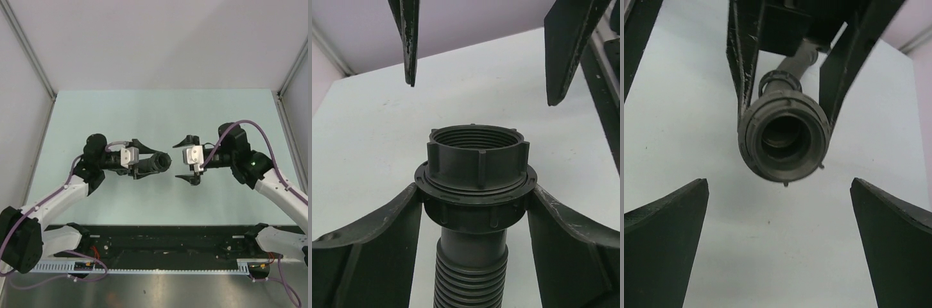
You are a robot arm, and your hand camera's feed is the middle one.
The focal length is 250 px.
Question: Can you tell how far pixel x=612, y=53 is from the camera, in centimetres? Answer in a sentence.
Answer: The z-distance from the camera to pixel x=612, y=53 is 46.3 cm.

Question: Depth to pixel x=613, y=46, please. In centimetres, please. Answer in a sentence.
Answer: Along the camera's viewing axis, pixel x=613, y=46 is 47.0 cm out.

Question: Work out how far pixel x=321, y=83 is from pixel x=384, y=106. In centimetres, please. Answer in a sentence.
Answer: The segment joining pixel x=321, y=83 and pixel x=384, y=106 has a length of 27.4 cm.

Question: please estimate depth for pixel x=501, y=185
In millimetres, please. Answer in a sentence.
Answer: The range from the camera to pixel x=501, y=185 is 128 mm.

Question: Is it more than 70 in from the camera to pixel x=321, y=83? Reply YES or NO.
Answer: NO

